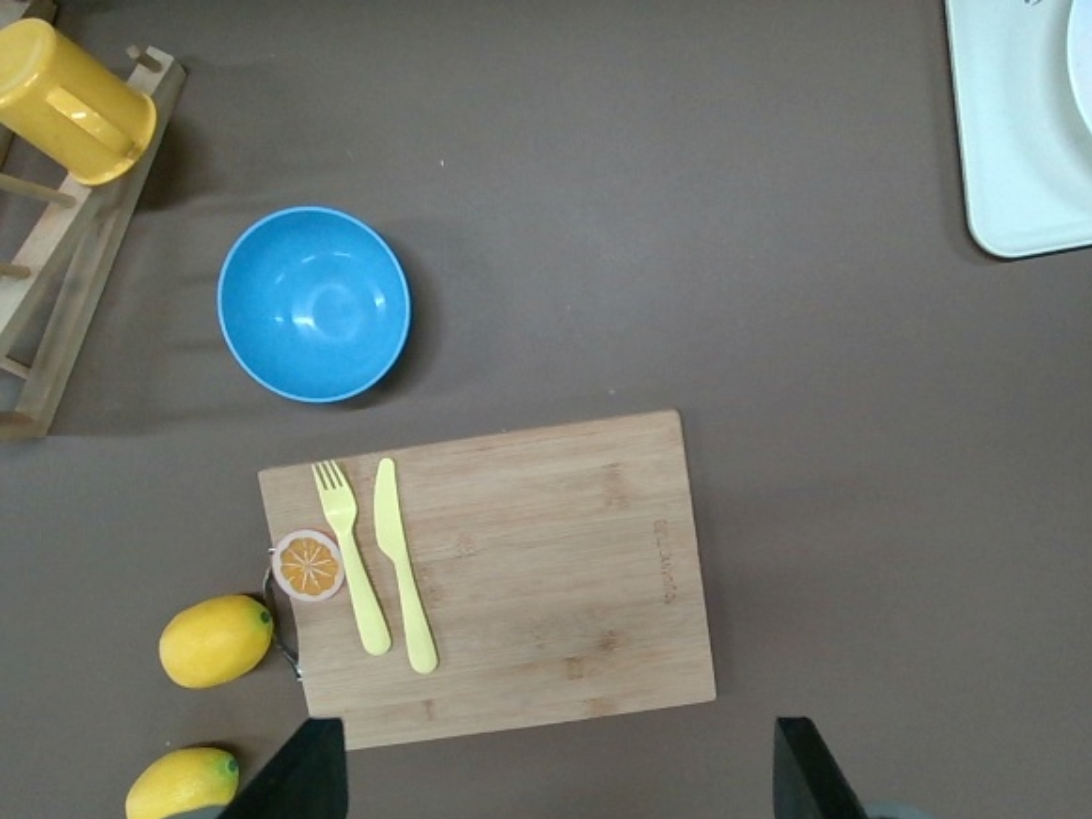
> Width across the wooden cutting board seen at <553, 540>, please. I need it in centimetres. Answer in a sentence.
Measured across, the wooden cutting board seen at <553, 540> comes to 32.1 centimetres.
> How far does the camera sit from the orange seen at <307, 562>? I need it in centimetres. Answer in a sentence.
Looking through the camera, the orange seen at <307, 562> is about 56.8 centimetres away.
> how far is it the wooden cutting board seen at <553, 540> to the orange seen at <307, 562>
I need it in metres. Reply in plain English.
Straight-line distance, the wooden cutting board seen at <553, 540> to the orange seen at <307, 562>: 0.194 metres.
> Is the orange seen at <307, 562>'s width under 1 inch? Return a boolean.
false
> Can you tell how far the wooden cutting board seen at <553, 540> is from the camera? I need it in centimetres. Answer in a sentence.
Along the camera's viewing axis, the wooden cutting board seen at <553, 540> is 56.7 centimetres out.
